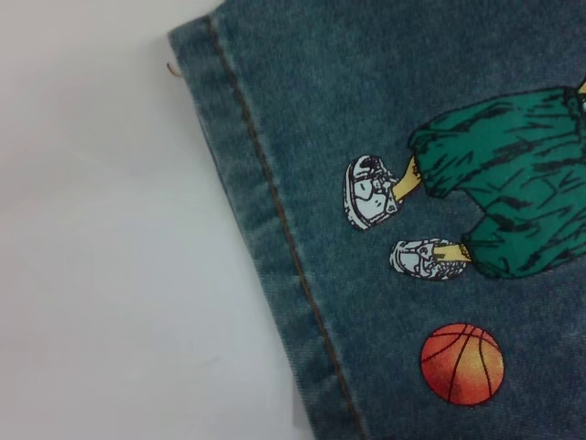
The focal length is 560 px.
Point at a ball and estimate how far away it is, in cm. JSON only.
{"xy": [462, 364], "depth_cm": 19.2}
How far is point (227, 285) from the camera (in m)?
0.206
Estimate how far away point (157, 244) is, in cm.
21.0
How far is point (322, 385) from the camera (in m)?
0.199
